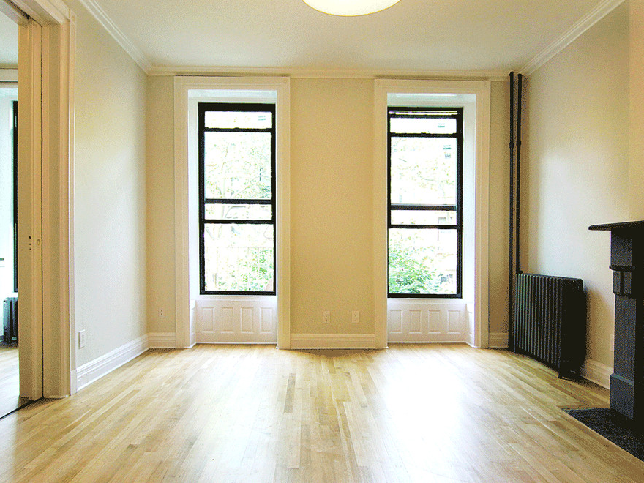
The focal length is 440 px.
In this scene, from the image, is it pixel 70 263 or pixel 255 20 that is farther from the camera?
pixel 255 20

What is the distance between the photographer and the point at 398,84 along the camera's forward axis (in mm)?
4686

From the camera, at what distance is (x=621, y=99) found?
3189mm

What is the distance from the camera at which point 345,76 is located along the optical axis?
15.3ft

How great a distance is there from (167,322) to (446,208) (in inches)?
133

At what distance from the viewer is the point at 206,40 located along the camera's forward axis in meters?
3.99

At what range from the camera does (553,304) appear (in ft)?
12.1

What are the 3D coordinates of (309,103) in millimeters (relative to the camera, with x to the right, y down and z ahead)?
(-138, -1482, 4687)

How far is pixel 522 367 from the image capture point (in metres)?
3.95

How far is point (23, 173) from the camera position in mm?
2948

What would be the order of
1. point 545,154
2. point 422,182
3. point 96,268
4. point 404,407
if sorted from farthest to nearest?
point 422,182 > point 545,154 > point 96,268 > point 404,407

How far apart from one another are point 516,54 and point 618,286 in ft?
8.54

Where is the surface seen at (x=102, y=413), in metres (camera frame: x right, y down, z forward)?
(-1.38, 1.08, 2.74)

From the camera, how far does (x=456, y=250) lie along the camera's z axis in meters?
5.11

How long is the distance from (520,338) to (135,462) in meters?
3.63

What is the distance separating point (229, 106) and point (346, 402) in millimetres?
3572

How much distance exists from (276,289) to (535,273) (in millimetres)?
2697

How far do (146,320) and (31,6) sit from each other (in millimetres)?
3014

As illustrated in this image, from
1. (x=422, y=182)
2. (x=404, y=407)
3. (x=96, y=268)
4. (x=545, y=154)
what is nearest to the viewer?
(x=404, y=407)

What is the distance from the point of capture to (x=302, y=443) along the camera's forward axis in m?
2.32

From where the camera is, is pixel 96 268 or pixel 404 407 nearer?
pixel 404 407

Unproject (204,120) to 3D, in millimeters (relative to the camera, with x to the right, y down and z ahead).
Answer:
(-1355, -1397, 5027)

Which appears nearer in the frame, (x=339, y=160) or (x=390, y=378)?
(x=390, y=378)
